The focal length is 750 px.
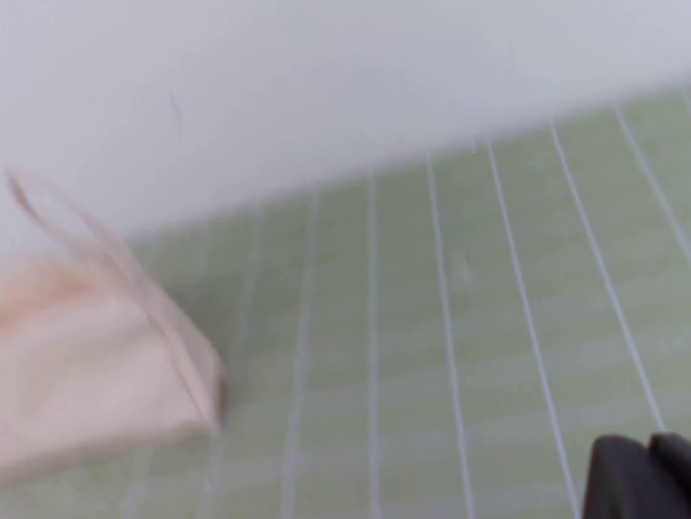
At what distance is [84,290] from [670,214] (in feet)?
1.18

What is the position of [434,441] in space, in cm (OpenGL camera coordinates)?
(4.8, -9.8, -40.3)

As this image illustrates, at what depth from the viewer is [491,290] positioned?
47.7cm

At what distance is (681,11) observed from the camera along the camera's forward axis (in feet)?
1.85

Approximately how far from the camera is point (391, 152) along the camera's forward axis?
627 mm

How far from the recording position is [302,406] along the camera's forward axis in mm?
449

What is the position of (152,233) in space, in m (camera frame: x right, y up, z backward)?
(-0.167, 0.022, -0.654)

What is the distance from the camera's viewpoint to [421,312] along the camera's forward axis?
0.48 metres

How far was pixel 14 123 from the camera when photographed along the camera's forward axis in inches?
23.98

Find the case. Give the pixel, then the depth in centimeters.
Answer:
[74,370], 41.2 centimeters

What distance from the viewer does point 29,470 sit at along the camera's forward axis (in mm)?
464

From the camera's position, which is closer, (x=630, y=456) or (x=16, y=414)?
(x=630, y=456)

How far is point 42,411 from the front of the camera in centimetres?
41.9

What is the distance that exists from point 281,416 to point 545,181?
25.6cm

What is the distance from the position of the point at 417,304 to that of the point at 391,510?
0.15 metres

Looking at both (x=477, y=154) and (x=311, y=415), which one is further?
(x=477, y=154)

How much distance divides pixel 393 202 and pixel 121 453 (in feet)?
0.88

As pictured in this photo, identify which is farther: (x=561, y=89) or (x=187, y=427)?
(x=561, y=89)
